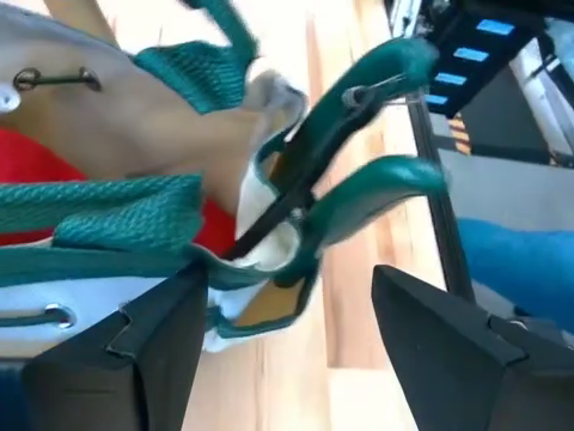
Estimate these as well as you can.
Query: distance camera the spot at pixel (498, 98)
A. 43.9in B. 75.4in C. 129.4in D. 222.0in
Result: B.
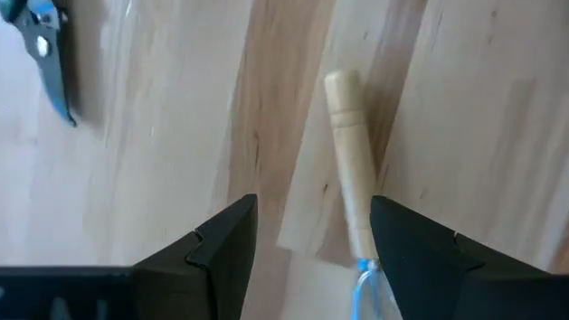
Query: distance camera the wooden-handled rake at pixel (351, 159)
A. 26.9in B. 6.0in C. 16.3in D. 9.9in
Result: B.
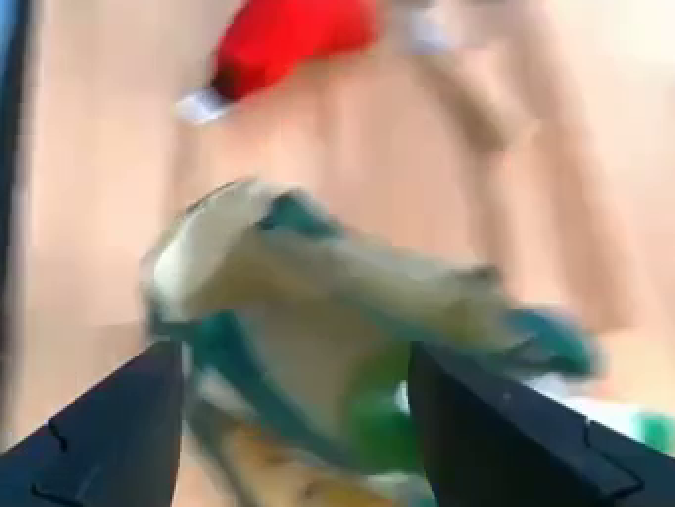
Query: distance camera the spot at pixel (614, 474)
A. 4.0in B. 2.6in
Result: B.
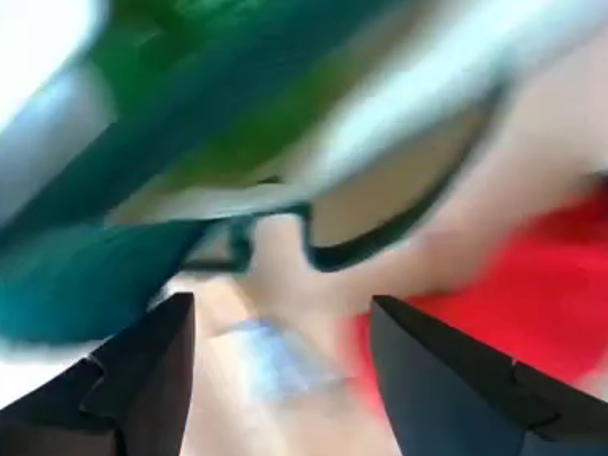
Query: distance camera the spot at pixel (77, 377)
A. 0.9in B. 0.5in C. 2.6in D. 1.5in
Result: C.
